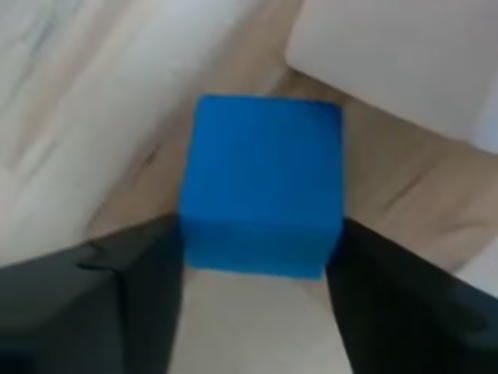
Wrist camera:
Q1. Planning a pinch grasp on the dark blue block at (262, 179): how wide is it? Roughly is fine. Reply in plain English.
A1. I'd say 31 mm.

